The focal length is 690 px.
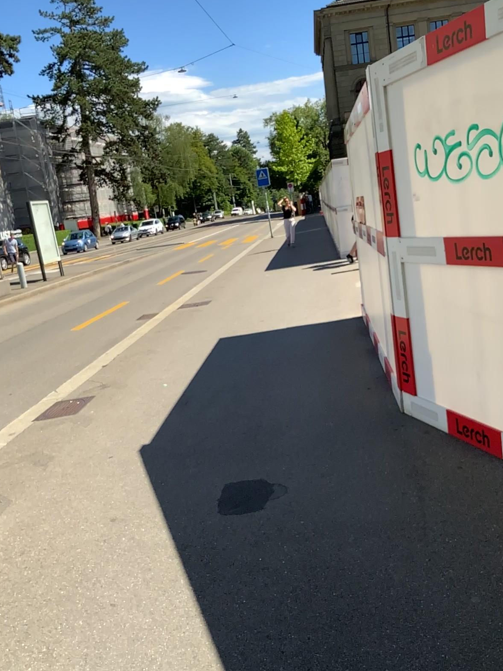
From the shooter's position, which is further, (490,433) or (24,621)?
(490,433)

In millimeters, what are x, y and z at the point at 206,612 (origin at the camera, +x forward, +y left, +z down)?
(2535, 167, 1023)

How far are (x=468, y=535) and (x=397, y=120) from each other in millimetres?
2292

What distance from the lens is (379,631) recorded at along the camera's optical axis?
89.0 inches

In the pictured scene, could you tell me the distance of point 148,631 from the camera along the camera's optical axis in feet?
8.15

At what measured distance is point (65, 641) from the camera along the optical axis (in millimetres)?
2509

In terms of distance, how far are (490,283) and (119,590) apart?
2.20 meters

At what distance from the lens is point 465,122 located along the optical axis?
10.6 feet

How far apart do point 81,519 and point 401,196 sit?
8.27 ft

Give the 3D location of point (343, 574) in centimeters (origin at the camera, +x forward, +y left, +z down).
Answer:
(264, -36, 92)

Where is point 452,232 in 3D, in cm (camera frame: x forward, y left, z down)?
(348, -103, -53)

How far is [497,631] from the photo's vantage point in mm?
2158

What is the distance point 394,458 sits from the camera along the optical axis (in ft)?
12.1

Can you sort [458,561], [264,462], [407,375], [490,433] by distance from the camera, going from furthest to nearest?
[407,375] → [264,462] → [490,433] → [458,561]

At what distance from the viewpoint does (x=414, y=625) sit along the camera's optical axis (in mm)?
2258

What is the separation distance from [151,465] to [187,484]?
0.45m

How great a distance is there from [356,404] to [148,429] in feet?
4.97

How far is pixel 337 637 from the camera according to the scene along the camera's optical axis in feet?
7.42

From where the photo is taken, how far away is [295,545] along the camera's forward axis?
2.93 metres

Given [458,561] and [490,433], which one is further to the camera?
[490,433]

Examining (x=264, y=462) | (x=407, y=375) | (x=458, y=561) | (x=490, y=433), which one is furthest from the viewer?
(x=407, y=375)

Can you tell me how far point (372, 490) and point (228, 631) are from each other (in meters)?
1.19
